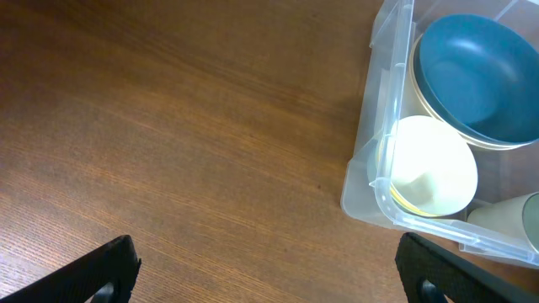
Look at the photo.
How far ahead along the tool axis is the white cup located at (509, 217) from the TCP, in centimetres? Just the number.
16.9

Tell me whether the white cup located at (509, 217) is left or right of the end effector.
right

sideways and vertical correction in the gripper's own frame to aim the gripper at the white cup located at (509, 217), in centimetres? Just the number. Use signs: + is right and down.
[26.7, 12.6]

